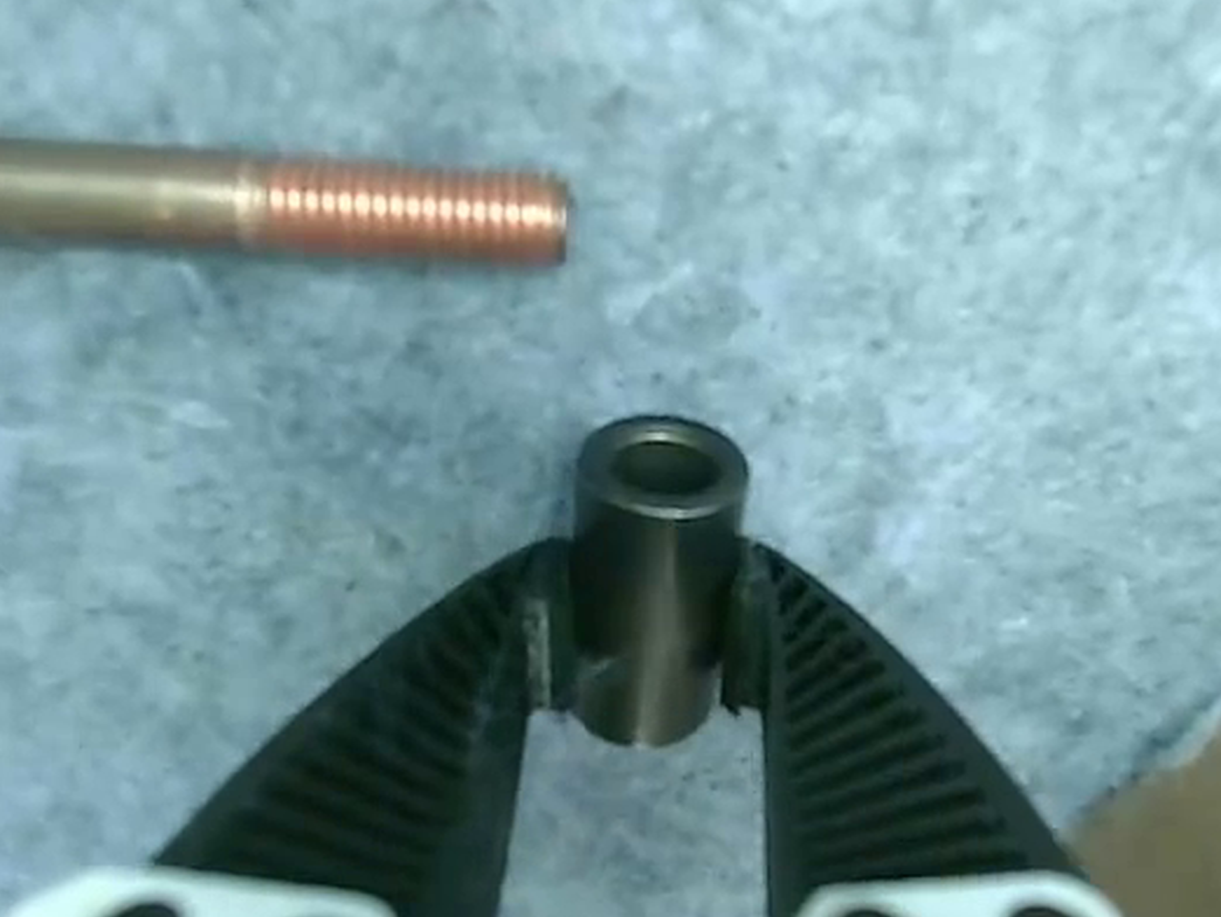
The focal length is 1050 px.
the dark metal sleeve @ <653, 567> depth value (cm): 10.7
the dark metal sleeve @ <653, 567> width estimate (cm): 1.7
